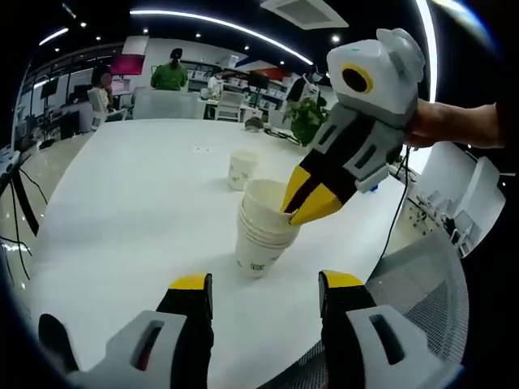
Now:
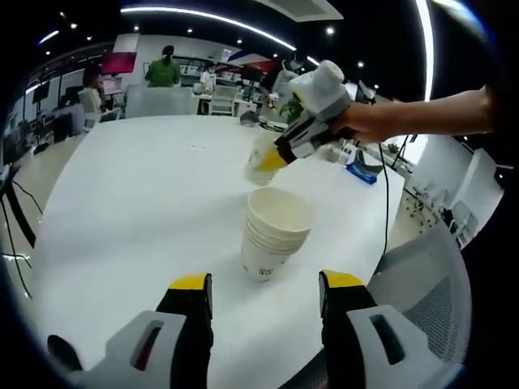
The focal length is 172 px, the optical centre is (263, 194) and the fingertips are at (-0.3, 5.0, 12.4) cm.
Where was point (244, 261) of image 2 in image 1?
[238, 256]
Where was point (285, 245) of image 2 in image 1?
[278, 239]
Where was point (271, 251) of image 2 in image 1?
[263, 245]
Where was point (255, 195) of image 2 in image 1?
[249, 187]
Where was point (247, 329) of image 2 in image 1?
[240, 324]
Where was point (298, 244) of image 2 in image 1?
[291, 237]
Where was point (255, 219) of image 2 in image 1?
[248, 212]
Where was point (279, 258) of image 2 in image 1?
[271, 252]
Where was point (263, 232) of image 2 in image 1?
[257, 225]
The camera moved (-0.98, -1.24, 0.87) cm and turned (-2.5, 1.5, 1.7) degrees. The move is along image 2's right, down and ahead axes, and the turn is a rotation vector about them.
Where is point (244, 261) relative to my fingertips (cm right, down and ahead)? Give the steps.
Match in image 1: (238, 256)
Lens distortion: small
With the camera's turn undone = (238, 256) rotated by (2.5, -1.5, -1.7) degrees = (236, 249)
Parallax in y = 249 - 261 = -12 px
Pixels from centre = 249 - 194 = 55 px
Depth = (focal length * move down - pixels from centre * move ahead) / parallax = (172 * (-1.24) - 55 * 0.87) / (-12) = (-213.28 - 47.85) / (-12) = -261.13 / (-12) = 21.8 cm
Right of the camera ≈ -2.6 cm
Down from the camera ≈ 9.0 cm
From the fingertips = (right, down, depth) - fingertips = (-2.6, 9.0, 21.8) - (-0.3, 5.0, 12.4) = (-2.3, 4.0, 9.4) cm
Would the fingertips close on that exact spot? no
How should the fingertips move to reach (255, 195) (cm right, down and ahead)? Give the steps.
Match in image 1: (249, 187)
Lens distortion: too large to triangulate
Depth by eye ≈ 18.9 cm
Right of the camera = (x - centre x) * depth / focal length = (255 - 263) * 18.9 / 172 = -0.9 cm
Down from the camera = (y - centre y) * depth / focal length = (195 - 194) * 18.9 / 172 = 0.1 cm
From the fingertips = (right, down, depth) - fingertips = (-0.9, 0.1, 18.9) - (-0.3, 5.0, 12.4) = (-0.6, -4.9, 6.5) cm
Would the fingertips close on that exact spot? no
